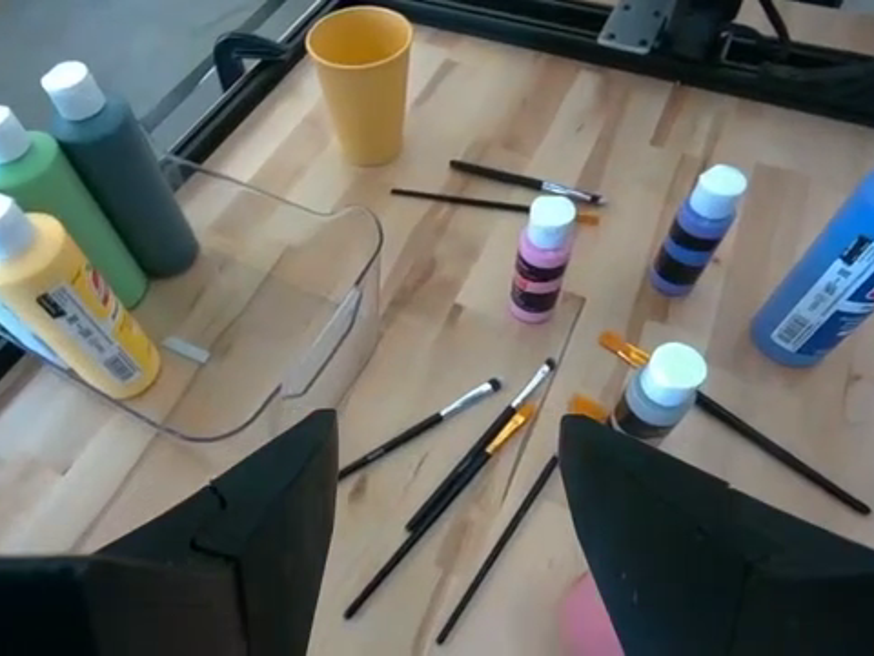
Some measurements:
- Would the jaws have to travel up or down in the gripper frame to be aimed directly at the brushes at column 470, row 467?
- You'd move down.
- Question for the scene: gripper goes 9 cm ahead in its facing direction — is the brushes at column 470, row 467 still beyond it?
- Yes
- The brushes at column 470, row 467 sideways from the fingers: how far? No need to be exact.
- Looks like 4 cm right.
